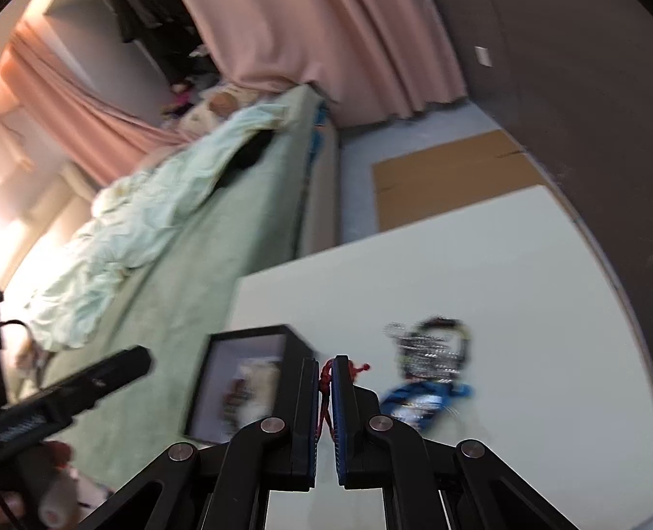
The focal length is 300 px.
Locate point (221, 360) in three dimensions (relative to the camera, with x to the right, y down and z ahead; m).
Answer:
(-0.116, 0.104, 0.302)

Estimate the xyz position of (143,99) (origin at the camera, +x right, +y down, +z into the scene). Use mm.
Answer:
(-1424, -1350, 1758)

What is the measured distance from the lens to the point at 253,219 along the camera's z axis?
1.927 ft

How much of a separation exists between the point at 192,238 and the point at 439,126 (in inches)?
52.76

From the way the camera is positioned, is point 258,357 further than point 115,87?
No

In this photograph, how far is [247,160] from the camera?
31.21 inches

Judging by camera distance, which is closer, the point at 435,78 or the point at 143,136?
the point at 435,78

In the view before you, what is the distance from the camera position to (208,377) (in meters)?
0.279

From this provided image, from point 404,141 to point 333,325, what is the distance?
53.92 inches

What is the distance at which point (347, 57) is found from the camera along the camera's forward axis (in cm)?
126.5

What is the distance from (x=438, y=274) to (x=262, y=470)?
270 millimetres

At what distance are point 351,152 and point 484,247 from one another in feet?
4.674

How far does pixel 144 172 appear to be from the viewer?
4.174 ft

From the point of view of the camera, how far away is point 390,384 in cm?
24.1

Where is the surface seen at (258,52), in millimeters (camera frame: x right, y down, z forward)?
(-335, -1095, 1210)

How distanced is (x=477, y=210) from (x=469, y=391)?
212 millimetres

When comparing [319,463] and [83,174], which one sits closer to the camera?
[319,463]

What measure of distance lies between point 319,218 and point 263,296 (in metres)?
0.511

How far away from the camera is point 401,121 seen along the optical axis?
158.1 centimetres

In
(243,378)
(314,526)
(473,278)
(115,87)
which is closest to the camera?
(314,526)

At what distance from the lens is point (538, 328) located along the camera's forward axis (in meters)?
0.202

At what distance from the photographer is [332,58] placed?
4.157 ft

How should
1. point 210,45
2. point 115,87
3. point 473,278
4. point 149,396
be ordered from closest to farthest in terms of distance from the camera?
point 473,278 < point 149,396 < point 210,45 < point 115,87
